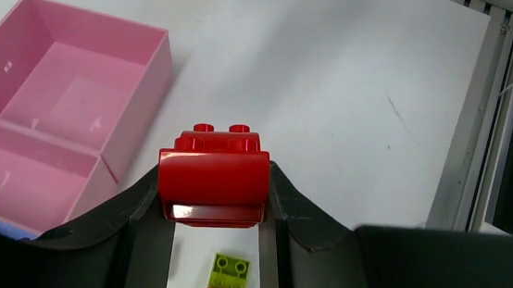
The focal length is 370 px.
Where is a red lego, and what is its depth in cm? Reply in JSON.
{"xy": [214, 172], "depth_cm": 11.0}
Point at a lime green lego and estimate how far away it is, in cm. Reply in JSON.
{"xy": [231, 269], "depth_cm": 31.1}
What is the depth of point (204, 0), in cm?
49.8
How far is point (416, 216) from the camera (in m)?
0.359
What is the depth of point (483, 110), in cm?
43.2
